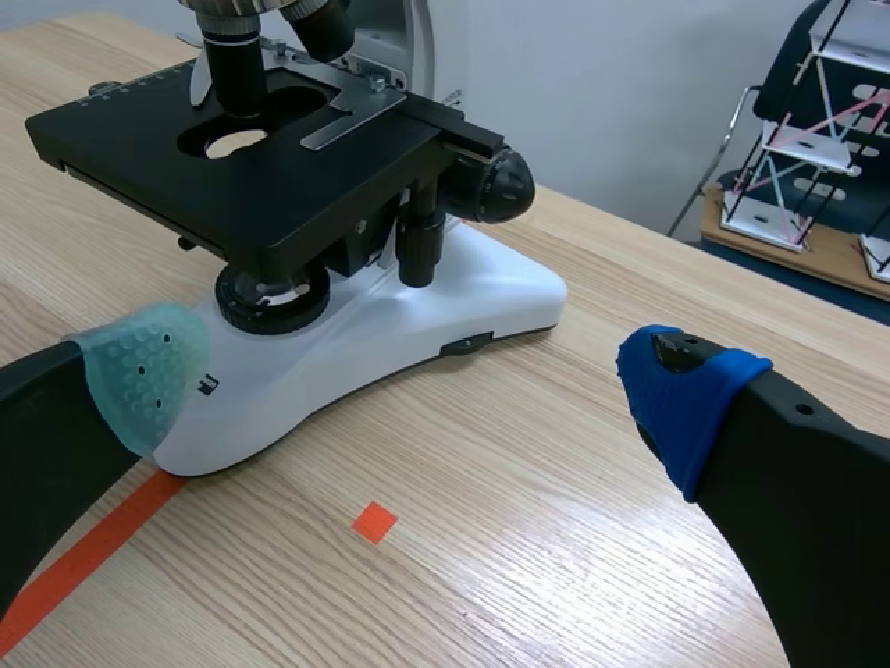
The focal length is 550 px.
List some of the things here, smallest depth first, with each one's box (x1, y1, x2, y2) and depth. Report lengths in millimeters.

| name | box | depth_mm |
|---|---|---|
| black and white microscope | [0, 0, 567, 610] | 233 |
| orange tape strip | [0, 472, 188, 660] | 279 |
| orange tape square | [352, 502, 398, 544] | 319 |
| white model shelf structure | [720, 0, 890, 283] | 891 |
| dark blue chair | [669, 0, 890, 324] | 1214 |

